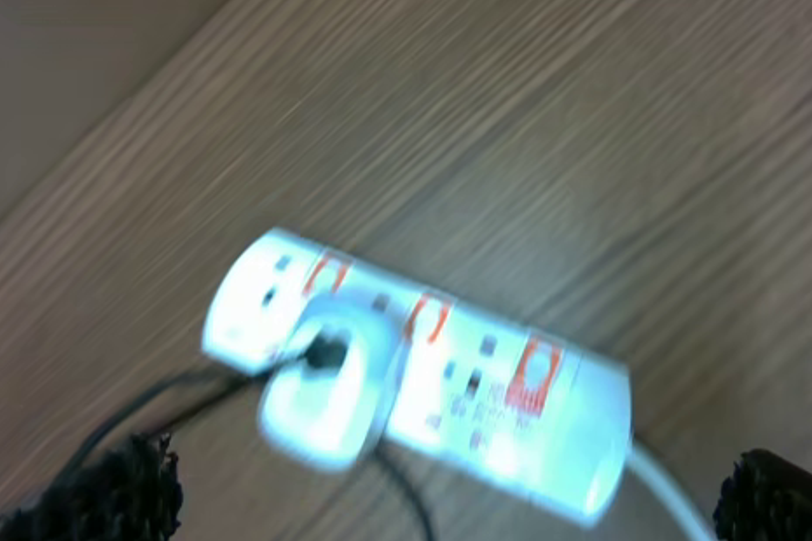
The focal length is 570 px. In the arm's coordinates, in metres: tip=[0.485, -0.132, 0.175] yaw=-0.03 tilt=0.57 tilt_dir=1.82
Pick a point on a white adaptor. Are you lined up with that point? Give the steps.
White adaptor: pixel (461, 384)
Spot straight below the gripper: (525, 392)
Gap right in the image ≈ -0.027 m
Gap up in the image ≈ 0.002 m
Image right, in the arm's axes = (cos(yaw), sin(yaw)) = (cos(-0.03), sin(-0.03)) = (1.000, -0.030)
Image up, in the arm's axes = (-sin(yaw), cos(yaw)) = (0.030, 1.000)
Move = gap right × image right + gap up × image up = -0.027 × (1.000, -0.030) + 0.002 × (0.030, 1.000) = (-0.027, 0.003) m
Goal = tip + move = (0.485, -0.132) + (-0.027, 0.003) = (0.458, -0.129) m
Length of the move = √((-0.027)² + 0.003²) = 0.027 m
Lined up (within 0.02 m)? 0.027 ≥ 0.02, so no
